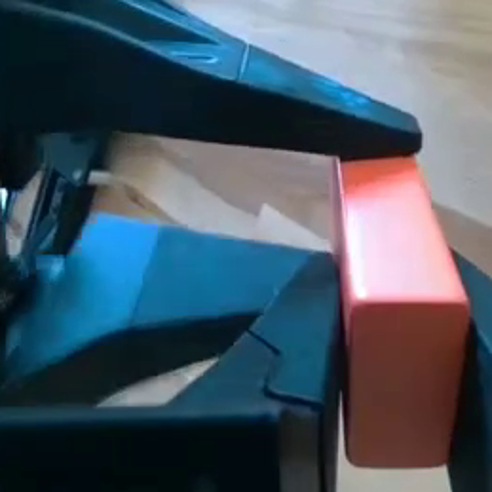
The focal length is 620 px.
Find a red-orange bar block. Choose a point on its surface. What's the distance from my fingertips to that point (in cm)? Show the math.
Where the fingertips would meet: at (379, 279), depth ≈ 10.9 cm
Red-orange bar block: at (405, 295), depth ≈ 7.7 cm
Forward = object depth - fingertip depth = 7.7 - 10.9 = -3.2 cm
Right of the fingertips ≈ 0.0 cm
Down from the fingertips ≈ -0.3 cm
Total distance = √(forward² + right² + down²) = √((-3.2)² + 0.0² + (-0.3)²) = 3.2 cm
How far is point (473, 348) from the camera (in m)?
0.074
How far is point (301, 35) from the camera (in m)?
0.377
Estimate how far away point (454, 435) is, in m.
0.079
